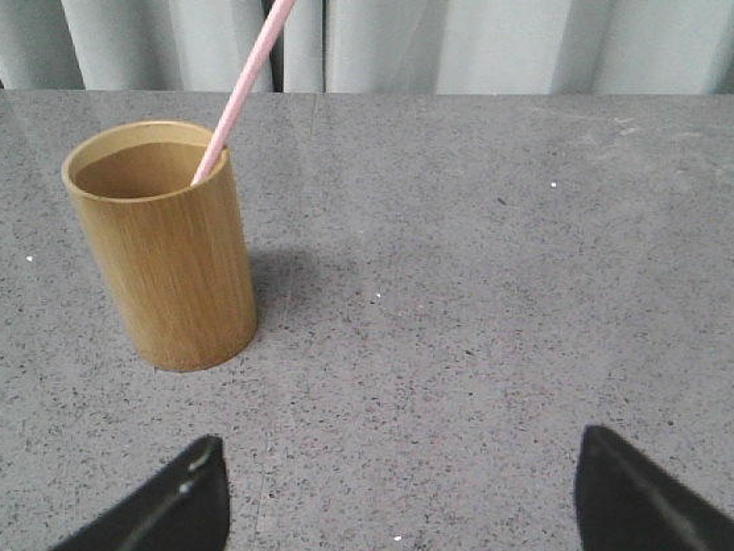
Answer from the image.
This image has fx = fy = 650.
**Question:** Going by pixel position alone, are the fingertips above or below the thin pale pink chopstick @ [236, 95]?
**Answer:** Below.

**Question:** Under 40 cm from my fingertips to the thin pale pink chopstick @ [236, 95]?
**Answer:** Yes.

